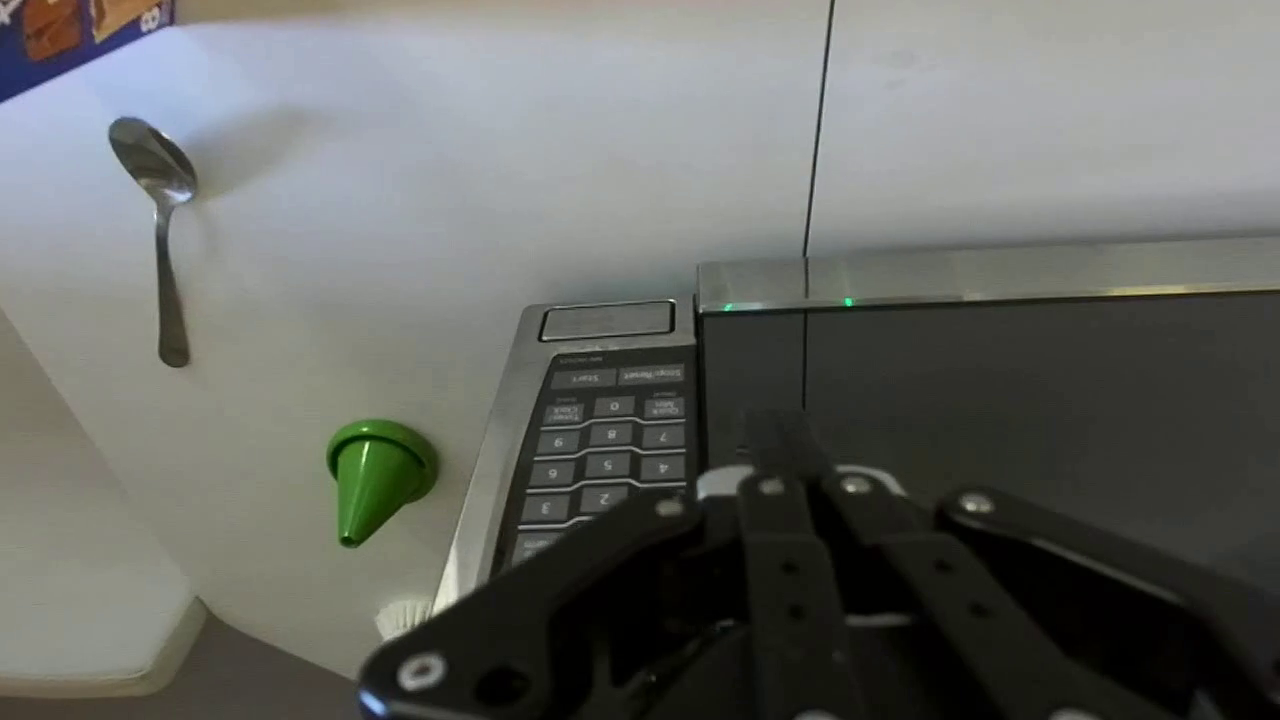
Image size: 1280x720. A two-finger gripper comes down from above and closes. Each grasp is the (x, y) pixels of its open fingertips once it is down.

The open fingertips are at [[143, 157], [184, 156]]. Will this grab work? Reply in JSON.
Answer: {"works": false, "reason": "too_narrow"}

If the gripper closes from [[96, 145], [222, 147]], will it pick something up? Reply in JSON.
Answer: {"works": true}

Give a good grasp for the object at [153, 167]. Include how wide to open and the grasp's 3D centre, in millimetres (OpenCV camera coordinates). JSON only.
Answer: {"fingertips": [[112, 158], [216, 157]], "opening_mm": 51, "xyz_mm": [-230, -99, 353]}

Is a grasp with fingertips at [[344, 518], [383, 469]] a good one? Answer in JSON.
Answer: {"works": true}

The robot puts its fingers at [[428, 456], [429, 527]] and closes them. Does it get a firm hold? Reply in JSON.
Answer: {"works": false, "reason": "misses"}

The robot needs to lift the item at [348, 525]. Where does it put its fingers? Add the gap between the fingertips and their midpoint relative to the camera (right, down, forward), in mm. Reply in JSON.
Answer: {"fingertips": [[314, 482], [420, 510]], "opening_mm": 64, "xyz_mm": [-167, 80, 445]}

